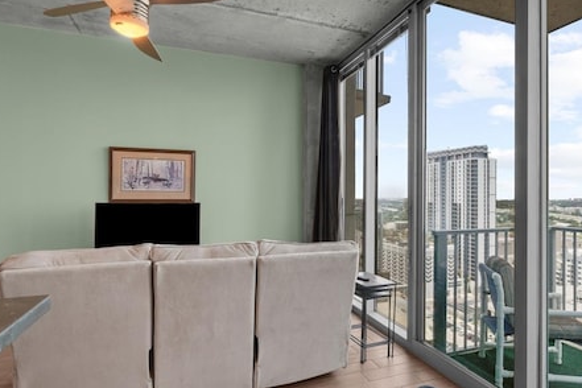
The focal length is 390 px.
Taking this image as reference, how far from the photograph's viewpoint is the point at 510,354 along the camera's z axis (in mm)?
2186

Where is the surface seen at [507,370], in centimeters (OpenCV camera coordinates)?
(131, 106, 216)

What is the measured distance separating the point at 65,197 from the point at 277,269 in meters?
2.99

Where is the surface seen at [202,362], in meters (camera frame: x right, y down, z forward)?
(-0.49, 0.96, 2.26)

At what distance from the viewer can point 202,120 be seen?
4661 millimetres

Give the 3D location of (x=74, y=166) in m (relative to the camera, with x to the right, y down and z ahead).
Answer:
(-2.20, -0.27, 4.33)

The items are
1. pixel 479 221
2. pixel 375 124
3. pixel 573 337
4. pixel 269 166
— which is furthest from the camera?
pixel 269 166

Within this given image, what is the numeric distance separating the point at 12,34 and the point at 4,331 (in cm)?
450

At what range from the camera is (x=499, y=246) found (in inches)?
91.1

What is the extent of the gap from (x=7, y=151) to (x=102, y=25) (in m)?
1.54

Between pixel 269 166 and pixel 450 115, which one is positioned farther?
pixel 269 166

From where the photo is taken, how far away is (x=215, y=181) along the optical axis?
184 inches

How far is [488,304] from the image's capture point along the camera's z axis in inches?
97.0

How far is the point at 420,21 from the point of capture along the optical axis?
3.01 m

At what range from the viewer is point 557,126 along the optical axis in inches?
73.4

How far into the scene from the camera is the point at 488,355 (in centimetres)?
245

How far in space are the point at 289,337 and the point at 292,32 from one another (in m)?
2.97

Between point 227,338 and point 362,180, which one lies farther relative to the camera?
point 362,180

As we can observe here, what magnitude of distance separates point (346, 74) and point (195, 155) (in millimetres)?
2014

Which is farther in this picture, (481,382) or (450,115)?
(450,115)

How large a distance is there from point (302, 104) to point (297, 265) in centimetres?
303

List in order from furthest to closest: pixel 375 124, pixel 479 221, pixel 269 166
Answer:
pixel 269 166
pixel 375 124
pixel 479 221

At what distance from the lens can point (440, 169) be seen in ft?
9.23
